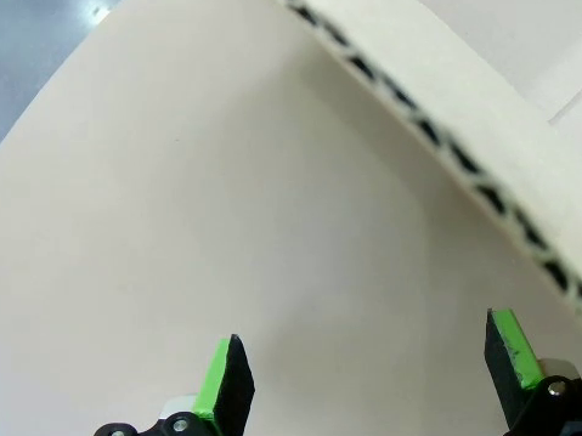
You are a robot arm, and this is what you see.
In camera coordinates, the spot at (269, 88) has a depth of 27 centimeters.
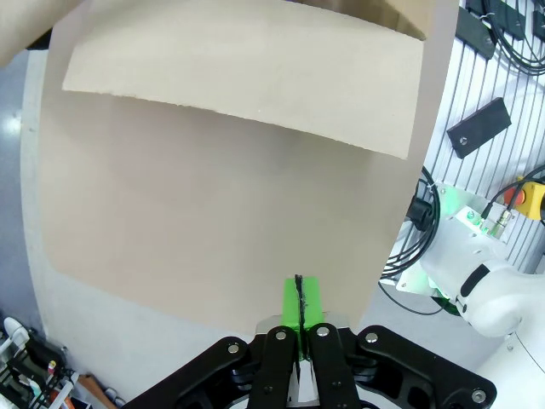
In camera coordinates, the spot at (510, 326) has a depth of 31 centimeters.
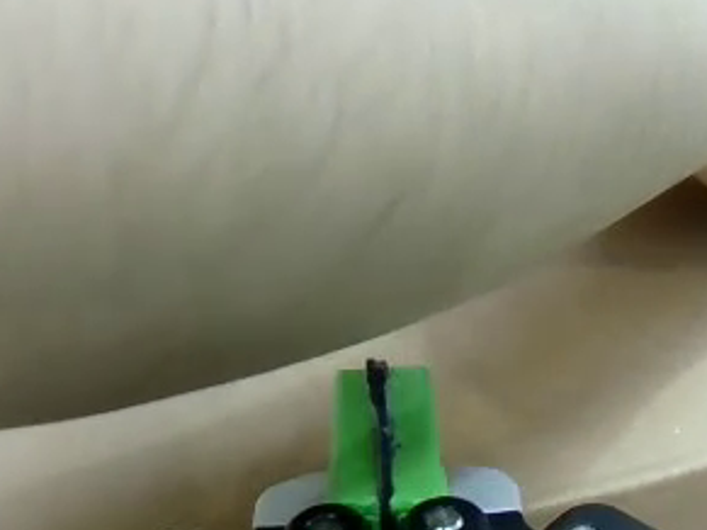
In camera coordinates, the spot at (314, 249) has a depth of 10 centimeters.
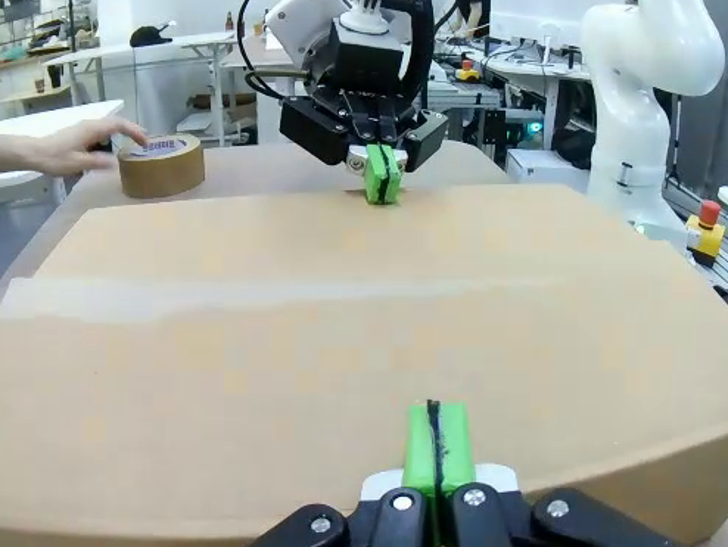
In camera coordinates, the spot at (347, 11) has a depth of 39 centimeters.
